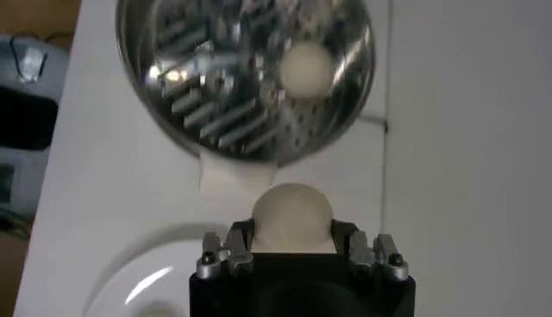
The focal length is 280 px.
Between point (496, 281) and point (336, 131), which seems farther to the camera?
point (496, 281)

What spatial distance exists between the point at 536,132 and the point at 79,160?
1051 mm

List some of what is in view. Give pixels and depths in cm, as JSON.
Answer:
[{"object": "held bun", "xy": [292, 218], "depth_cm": 22.3}, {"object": "open pot", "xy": [243, 73], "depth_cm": 40.6}]

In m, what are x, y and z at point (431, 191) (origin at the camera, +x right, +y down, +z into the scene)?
(0.341, 0.071, 0.629)

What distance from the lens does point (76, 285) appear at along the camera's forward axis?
17.43 inches

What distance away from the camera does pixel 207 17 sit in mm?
390

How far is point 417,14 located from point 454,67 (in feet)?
0.529

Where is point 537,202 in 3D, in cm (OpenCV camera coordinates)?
(65.4, 10.9, 70.9)

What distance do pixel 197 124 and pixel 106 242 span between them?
26.4cm

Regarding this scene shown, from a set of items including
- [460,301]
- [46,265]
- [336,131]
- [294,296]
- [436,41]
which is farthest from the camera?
[436,41]

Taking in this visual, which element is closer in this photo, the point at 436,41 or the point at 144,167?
the point at 144,167

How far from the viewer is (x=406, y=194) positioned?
61.0 centimetres

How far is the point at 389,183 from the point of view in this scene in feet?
1.972

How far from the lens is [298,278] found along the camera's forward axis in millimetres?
144

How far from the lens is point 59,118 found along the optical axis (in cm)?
46.8

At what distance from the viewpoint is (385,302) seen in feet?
0.433

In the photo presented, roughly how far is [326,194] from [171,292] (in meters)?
0.330

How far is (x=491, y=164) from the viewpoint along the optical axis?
0.685 metres
